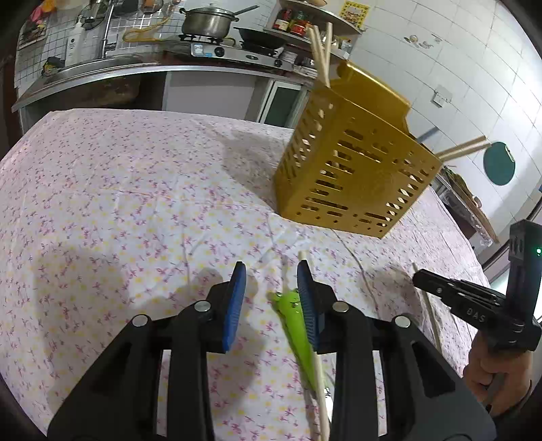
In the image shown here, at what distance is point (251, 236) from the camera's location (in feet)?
0.583

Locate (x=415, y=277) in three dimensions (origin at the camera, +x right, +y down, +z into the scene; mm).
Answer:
(161, 68, 185)

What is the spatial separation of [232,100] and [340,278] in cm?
107.3

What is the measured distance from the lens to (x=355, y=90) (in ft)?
0.592

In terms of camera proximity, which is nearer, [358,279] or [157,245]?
[157,245]

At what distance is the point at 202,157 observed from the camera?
0.228 m

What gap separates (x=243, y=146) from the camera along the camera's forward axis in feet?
0.904

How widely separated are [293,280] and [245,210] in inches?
3.05

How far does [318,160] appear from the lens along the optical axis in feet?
0.540

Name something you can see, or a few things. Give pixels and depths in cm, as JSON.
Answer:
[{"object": "tabletop", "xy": [101, 189], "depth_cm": 14.8}, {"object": "yellow utensil holder", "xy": [352, 176], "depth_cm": 17.7}]

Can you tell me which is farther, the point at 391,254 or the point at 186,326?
the point at 391,254

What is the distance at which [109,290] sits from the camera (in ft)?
0.336

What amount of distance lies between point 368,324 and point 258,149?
0.855ft

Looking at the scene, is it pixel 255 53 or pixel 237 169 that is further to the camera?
pixel 255 53

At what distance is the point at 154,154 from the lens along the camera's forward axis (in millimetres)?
204

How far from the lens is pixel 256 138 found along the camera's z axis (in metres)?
0.306

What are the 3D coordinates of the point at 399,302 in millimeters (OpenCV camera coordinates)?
(141, 95, 184)

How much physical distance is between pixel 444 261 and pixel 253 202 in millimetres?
354
